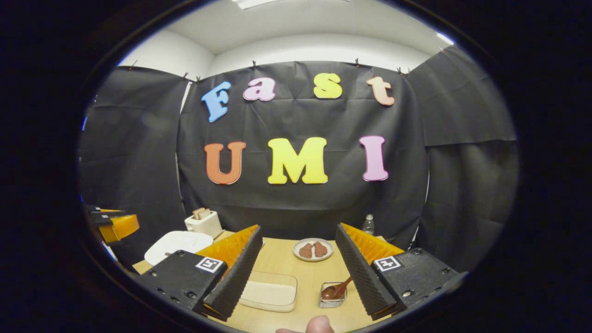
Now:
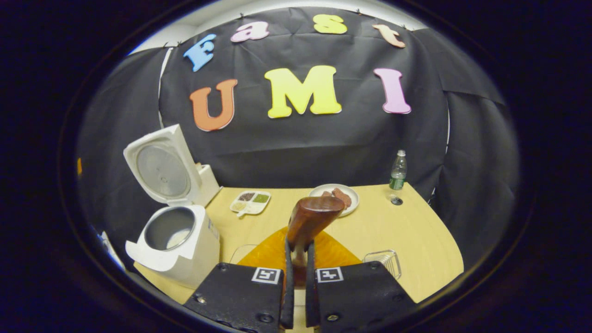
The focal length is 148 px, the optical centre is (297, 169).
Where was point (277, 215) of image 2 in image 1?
[267, 257]
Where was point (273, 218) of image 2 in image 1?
[264, 259]
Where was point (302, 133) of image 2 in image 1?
[294, 198]
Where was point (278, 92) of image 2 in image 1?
[277, 161]
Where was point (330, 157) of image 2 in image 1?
[315, 218]
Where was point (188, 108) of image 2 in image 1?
[202, 158]
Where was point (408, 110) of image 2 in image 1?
[385, 176]
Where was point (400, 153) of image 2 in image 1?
[368, 217]
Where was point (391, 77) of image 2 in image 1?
[373, 145]
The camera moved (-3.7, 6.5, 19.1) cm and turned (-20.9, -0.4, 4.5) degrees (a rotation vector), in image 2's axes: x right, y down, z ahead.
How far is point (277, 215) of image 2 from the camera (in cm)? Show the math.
In image 1: (267, 257)
Lens distortion: too large to triangulate
Depth by eye ≈ 52.2 cm
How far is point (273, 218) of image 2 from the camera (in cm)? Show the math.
In image 1: (264, 259)
Lens distortion: too large to triangulate
Depth by eye ≈ 50.6 cm
